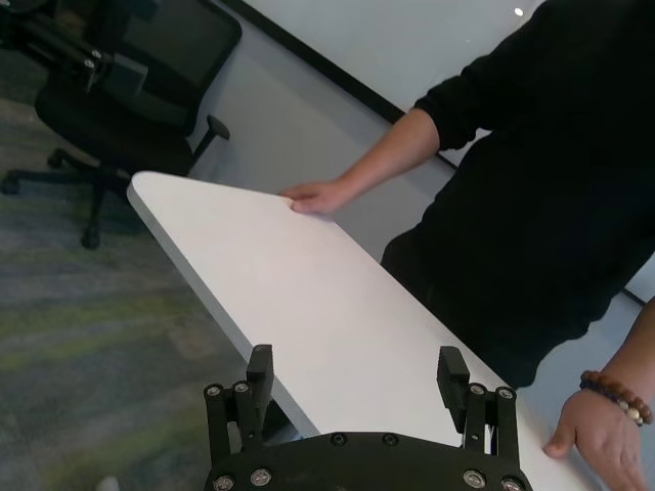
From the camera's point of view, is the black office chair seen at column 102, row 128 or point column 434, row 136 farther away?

The black office chair seen at column 102, row 128 is the farther one.

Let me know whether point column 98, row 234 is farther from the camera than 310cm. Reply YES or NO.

NO

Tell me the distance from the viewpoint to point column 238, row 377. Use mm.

Looks like 1214mm.

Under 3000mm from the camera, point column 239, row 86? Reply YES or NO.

YES

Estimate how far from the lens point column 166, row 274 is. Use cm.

Somewhere near 136.1cm.

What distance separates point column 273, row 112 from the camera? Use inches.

Looks like 59.8in.

